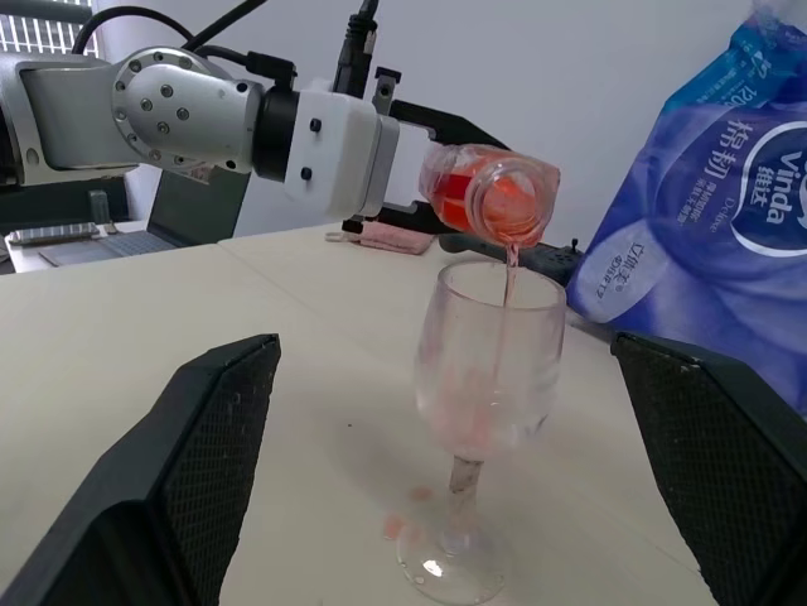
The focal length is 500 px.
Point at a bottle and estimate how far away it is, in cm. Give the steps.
Position in the image: (488, 192)
Opposite edges: (473, 232), (500, 149)
Apparent size = sqrt((500 - 473)^2 + (232 - 149)^2) = 87 px
Real size: about 4.1 cm
Distance from the camera = focal length * real size / apparent size = 500 * 4.1 / 87 = 23.6 cm
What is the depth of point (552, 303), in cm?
22.5
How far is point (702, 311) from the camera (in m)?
0.467
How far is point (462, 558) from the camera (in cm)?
28.7
